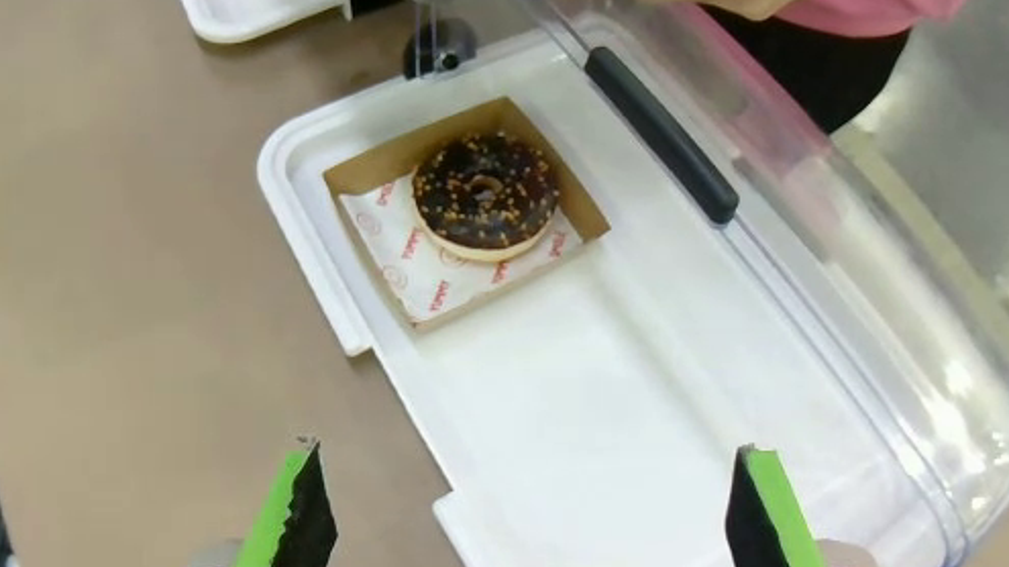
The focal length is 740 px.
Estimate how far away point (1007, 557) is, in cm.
39.9
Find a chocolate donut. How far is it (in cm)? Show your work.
Position in the image: (488, 186)
Edges: (425, 228), (549, 166)
Size in pixels = sqrt((549 - 425)^2 + (228 - 166)^2) = 139 px
True size: about 9.2 cm
Distance = focal length * true size / size in pixels = 740 * 9.2 / 139 = 49.0 cm
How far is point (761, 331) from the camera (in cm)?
46.6
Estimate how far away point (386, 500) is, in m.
0.404
